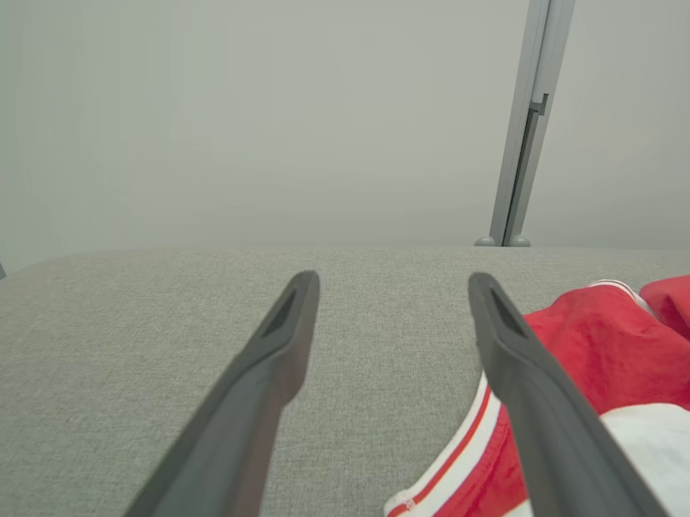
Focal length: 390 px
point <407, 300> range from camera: 32.8 centimeters
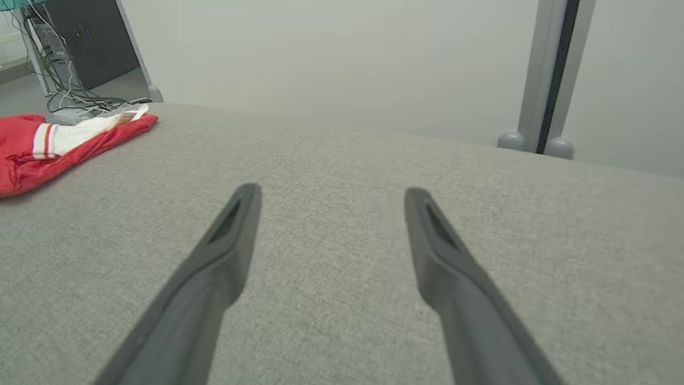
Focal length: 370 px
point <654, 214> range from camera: 25.0 centimeters
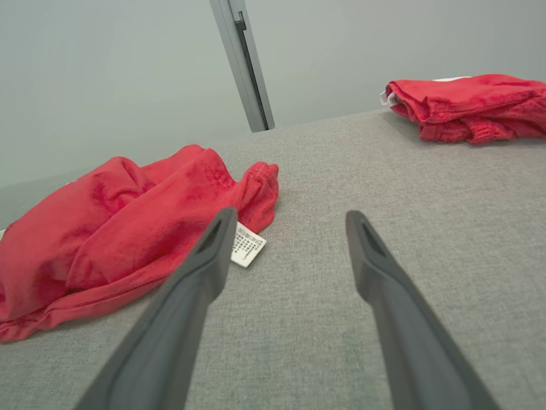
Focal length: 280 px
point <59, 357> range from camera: 18.3 centimeters
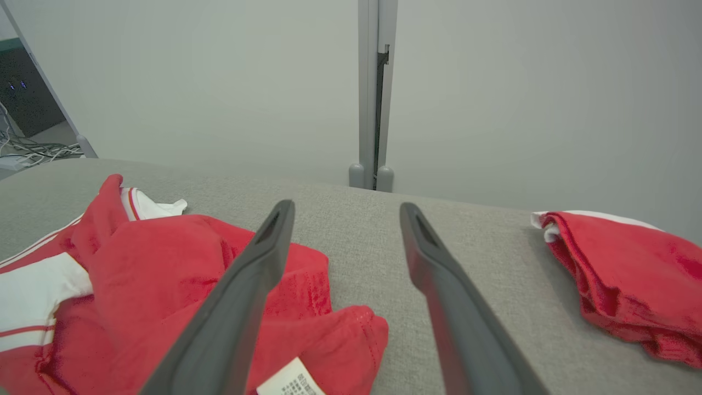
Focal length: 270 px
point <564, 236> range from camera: 22.5 centimeters
